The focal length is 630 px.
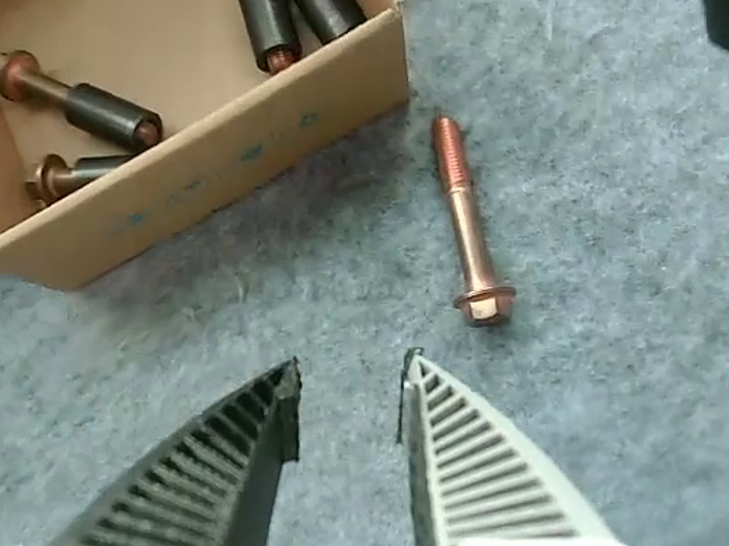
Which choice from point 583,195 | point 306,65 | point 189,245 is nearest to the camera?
point 306,65

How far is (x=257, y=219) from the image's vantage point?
0.795ft

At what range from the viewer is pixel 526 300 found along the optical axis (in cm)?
22.0

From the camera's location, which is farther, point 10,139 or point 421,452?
point 10,139

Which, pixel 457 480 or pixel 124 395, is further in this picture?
pixel 124 395

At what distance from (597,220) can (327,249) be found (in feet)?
0.312

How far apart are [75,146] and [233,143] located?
9.2 cm

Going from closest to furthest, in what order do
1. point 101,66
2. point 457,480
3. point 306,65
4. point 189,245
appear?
1. point 457,480
2. point 306,65
3. point 189,245
4. point 101,66

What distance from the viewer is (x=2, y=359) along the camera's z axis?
0.247 metres

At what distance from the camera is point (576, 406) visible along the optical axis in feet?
0.690

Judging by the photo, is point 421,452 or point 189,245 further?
point 189,245

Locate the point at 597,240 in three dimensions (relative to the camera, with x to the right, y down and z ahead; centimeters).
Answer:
(7.9, -1.1, 22.0)

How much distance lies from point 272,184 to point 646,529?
174 mm

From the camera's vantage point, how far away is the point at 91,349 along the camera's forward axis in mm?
242

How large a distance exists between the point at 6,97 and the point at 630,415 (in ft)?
0.888

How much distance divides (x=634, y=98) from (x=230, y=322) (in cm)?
16.5

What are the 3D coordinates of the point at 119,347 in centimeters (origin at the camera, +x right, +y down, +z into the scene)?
(-9.4, 2.9, 24.0)

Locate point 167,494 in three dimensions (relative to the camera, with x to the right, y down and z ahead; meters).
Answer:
(-0.028, 0.032, 0.090)

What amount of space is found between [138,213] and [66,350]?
6.9 centimetres

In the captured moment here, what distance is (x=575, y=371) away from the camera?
8.37 inches

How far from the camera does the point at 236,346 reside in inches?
9.16

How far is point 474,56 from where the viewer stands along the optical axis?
0.793 feet

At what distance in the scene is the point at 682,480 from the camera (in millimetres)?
201
